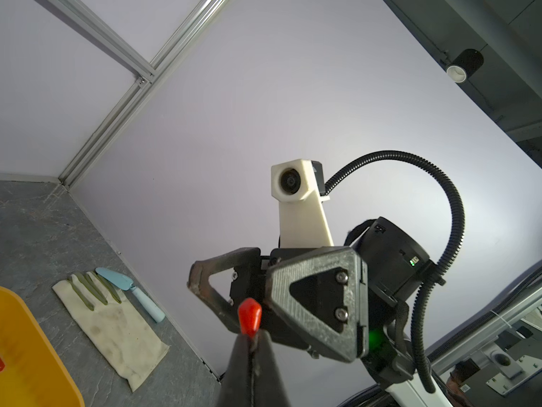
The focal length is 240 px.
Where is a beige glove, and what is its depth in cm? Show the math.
Pixel: (123, 337)
Opposite edges: (72, 275), (152, 370)
Size in the image = sqrt((152 - 72)^2 + (370 - 275)^2) = 124 px
Actual size ≈ 25.2 cm
Distance from the camera = focal length * actual size / size in the image = 240 * 25.2 / 124 = 48.8 cm
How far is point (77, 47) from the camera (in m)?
0.499
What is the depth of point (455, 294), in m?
0.607
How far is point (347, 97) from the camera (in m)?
0.622
